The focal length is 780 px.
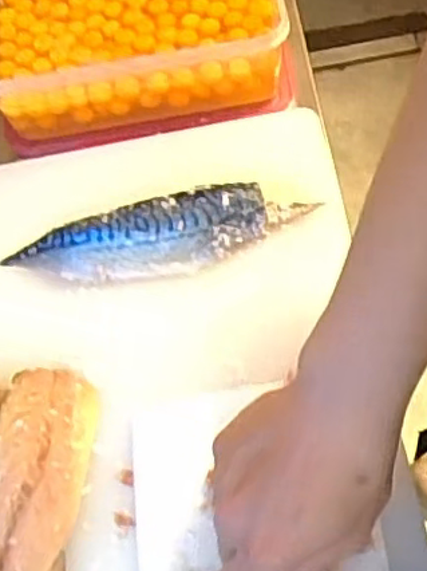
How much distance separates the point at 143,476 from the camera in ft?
1.653

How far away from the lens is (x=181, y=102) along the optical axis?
67.2cm

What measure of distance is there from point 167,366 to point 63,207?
16.8 centimetres

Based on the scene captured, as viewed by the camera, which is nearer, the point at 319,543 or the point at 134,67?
the point at 319,543

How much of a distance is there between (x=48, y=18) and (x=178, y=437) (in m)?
0.400

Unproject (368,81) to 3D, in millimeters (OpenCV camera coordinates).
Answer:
(357, -467, 1806)

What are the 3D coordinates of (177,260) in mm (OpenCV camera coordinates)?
(-26, -18, 578)

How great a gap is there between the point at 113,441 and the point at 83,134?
28.6 centimetres

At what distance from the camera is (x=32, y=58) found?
678mm

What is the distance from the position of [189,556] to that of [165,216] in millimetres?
239

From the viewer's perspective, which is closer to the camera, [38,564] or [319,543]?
[319,543]

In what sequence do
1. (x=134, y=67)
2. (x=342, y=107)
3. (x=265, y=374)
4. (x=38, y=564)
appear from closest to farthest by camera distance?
1. (x=38, y=564)
2. (x=265, y=374)
3. (x=134, y=67)
4. (x=342, y=107)

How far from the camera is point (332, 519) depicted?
1.261ft

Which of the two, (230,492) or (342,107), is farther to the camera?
(342,107)

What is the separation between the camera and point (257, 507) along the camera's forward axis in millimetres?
392

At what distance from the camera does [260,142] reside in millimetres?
642

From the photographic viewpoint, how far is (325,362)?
1.283 ft

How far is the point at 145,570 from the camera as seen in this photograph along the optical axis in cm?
47.8

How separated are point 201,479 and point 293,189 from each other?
23.4 cm

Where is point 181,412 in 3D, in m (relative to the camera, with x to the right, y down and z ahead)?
(-0.021, 0.085, 0.519)

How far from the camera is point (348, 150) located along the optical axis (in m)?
1.702

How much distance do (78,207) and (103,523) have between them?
25.0 cm

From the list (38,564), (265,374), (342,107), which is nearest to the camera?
(38,564)
